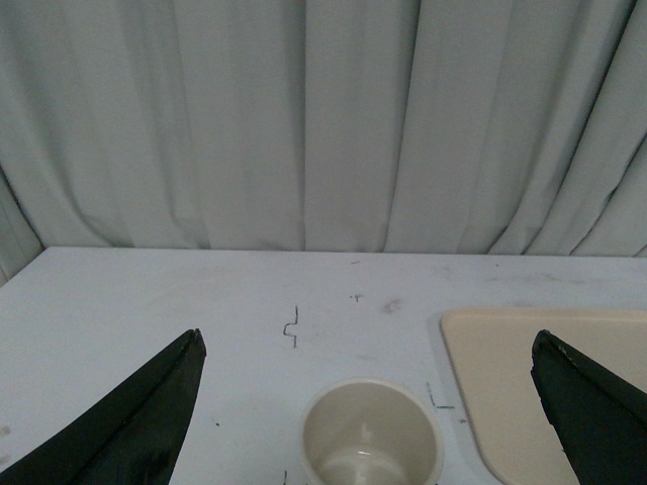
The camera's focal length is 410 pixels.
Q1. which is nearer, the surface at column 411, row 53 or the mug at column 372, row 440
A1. The mug at column 372, row 440

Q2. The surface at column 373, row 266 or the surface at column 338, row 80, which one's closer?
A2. The surface at column 338, row 80

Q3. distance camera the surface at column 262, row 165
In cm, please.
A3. 51.3 cm

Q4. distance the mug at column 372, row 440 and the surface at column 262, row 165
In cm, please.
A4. 34.1 cm

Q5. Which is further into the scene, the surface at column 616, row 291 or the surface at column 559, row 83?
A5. The surface at column 616, row 291

